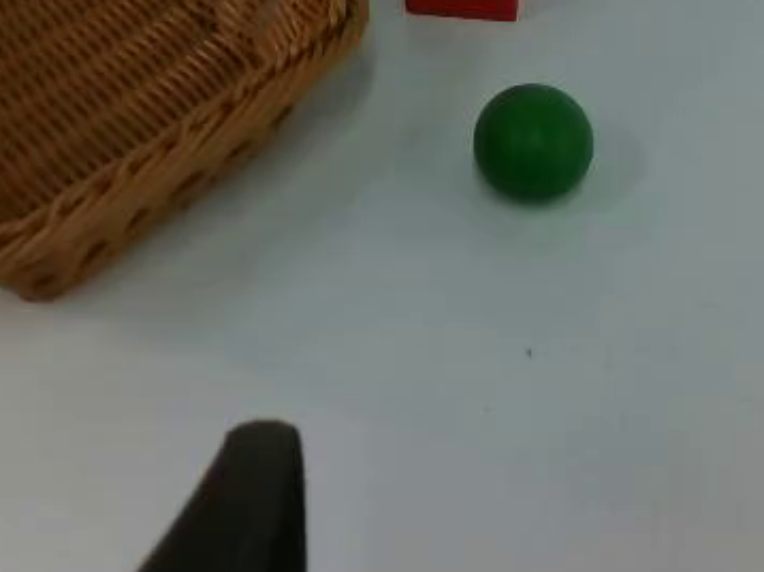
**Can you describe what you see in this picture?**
A brown wicker basket, a green ball and part of a red object are on a pale surface, with a dark gripper finger showing at the bottom edge.

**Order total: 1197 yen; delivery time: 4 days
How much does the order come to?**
The order comes to 1197 yen.

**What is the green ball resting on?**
The green ball is resting on a pale, flat surface.

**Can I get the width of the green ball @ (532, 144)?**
4.3 cm

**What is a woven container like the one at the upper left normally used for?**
It is normally used for holding or carrying things.

